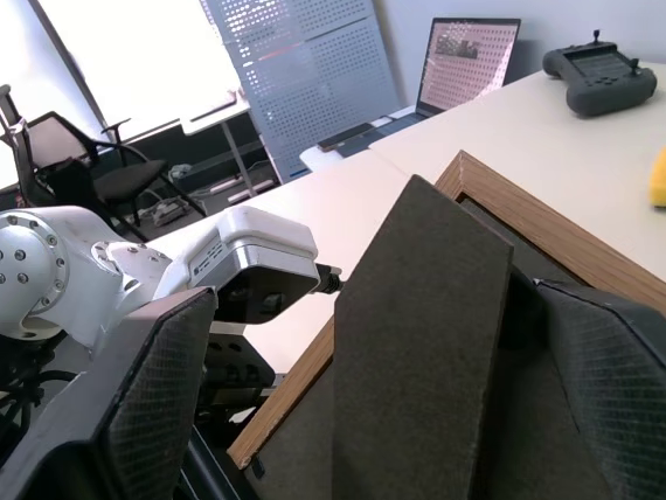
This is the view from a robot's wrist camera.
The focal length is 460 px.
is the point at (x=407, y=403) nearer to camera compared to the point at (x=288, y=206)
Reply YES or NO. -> YES.
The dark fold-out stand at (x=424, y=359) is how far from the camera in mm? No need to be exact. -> 111 mm.
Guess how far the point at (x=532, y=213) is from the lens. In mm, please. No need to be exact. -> 125 mm.
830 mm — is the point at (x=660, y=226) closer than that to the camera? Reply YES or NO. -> YES.
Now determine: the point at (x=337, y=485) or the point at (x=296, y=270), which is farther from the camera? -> The point at (x=296, y=270).
